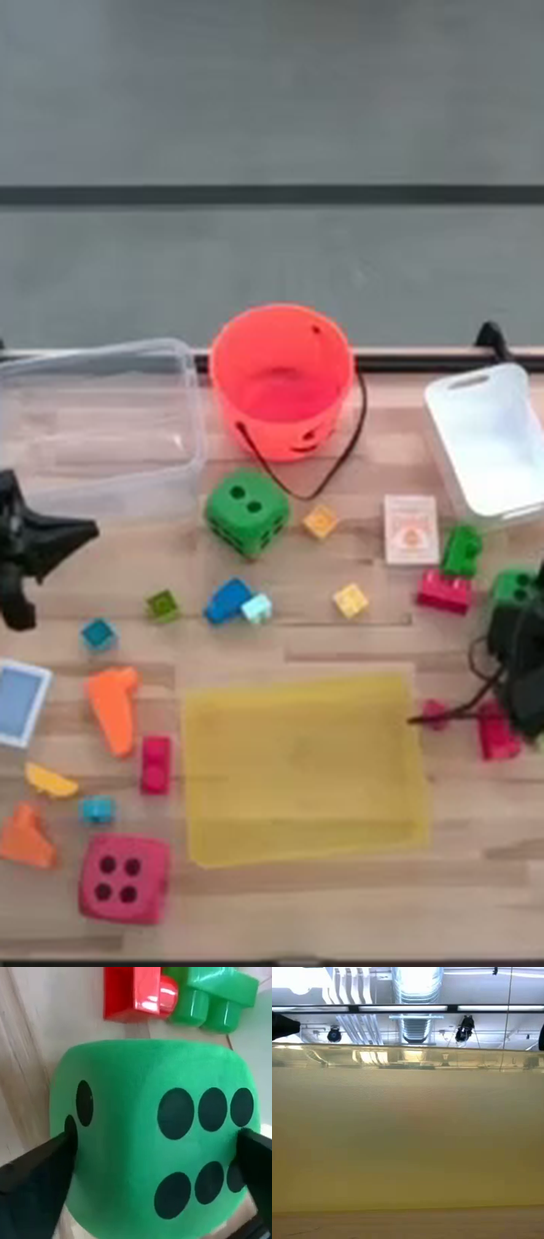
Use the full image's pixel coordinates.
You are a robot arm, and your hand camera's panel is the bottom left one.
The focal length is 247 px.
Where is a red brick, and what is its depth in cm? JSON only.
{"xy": [138, 993], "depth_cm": 12.7}
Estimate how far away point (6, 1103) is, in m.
0.131
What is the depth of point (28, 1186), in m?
0.068
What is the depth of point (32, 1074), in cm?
13.6
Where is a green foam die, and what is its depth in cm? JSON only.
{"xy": [153, 1110], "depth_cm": 7.7}
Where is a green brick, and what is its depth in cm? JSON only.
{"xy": [214, 993], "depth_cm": 15.4}
